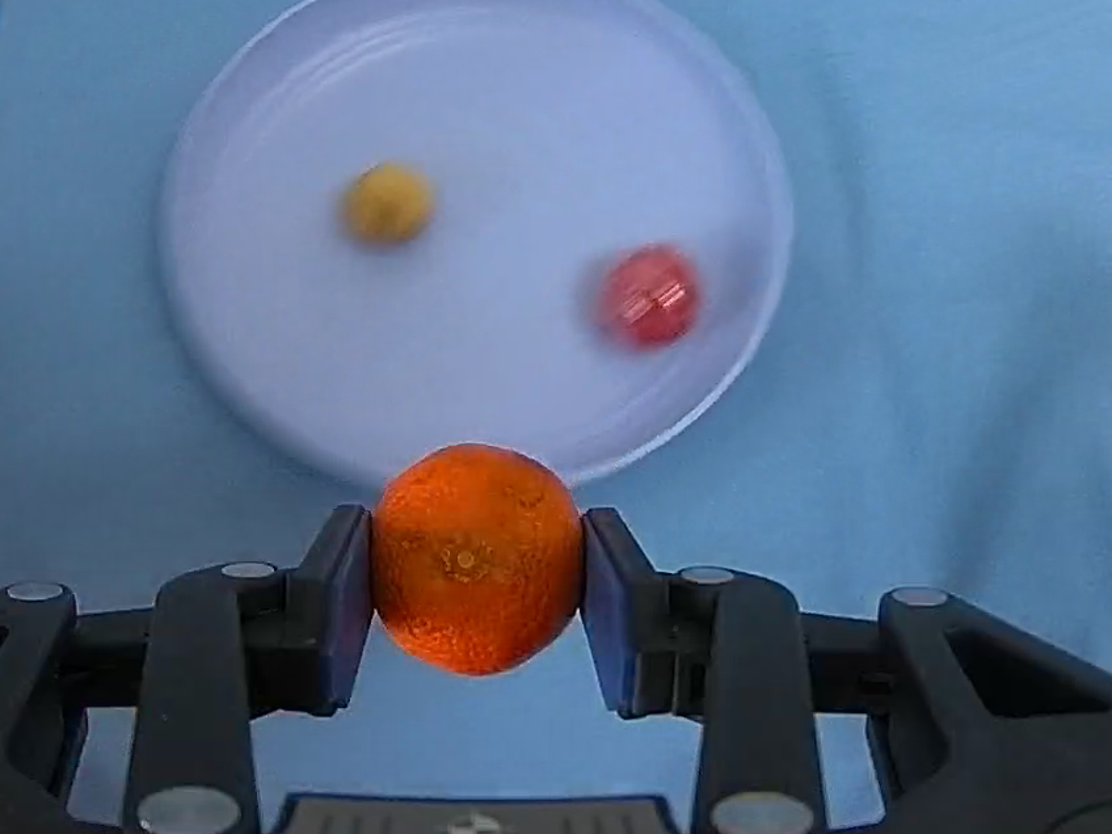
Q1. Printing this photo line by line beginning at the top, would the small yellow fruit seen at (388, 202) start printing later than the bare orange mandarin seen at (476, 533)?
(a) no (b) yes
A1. (a)

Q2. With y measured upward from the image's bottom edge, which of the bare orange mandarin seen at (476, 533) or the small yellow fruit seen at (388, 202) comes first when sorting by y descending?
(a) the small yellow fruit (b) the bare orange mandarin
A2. (a)

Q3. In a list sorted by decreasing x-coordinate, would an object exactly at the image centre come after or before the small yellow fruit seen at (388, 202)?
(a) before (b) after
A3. (a)

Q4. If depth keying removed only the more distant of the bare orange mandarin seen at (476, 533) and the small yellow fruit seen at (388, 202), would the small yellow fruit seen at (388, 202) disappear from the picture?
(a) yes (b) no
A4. (a)

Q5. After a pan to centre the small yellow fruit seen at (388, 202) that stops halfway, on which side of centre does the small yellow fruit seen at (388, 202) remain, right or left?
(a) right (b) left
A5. (b)

